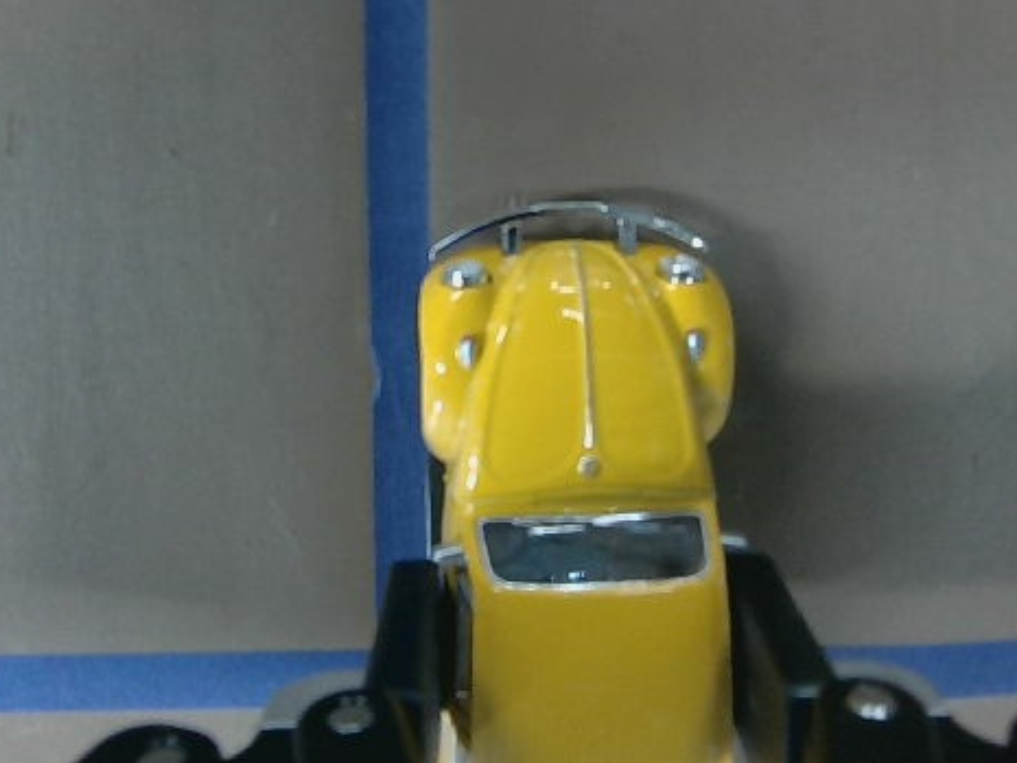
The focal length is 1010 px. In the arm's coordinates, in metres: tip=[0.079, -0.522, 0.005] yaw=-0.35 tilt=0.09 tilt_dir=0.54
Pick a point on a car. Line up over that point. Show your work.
Car: at (582, 433)
Spot straight below the gripper: (578, 625)
Gap right in the image ≈ -0.001 m
Gap up in the image ≈ 0.035 m
Image right, in the arm's axes = (cos(yaw), sin(yaw)) = (cos(-0.35), sin(-0.35)) = (0.939, -0.343)
Image up, in the arm's axes = (-sin(yaw), cos(yaw)) = (0.343, 0.939)
Move = gap right × image right + gap up × image up = -0.001 × (0.939, -0.343) + 0.035 × (0.343, 0.939) = (0.011, 0.033) m
Target = tip + move = (0.079, -0.522) + (0.011, 0.033) = (0.090, -0.489) m
Length of the move = √(0.011² + 0.033²) = 0.035 m
Lined up to begin with (within 0.02 m)? 0.035 ≥ 0.02, so no
